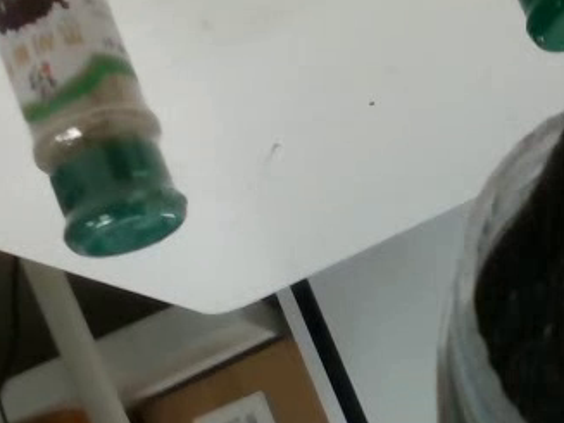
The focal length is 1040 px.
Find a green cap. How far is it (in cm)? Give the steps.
Location: (119, 201)
Opposite edges: (64, 214), (170, 179)
Apparent size = √((170 − 64)² + (214 − 179)²) = 112 px
Real size ≈ 3.2 cm
Distance = focal length × real size / apparent size = 1040 × 3.2 / 112 = 29.7 cm
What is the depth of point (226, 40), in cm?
43.7
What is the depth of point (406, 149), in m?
0.645
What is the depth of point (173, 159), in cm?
52.6
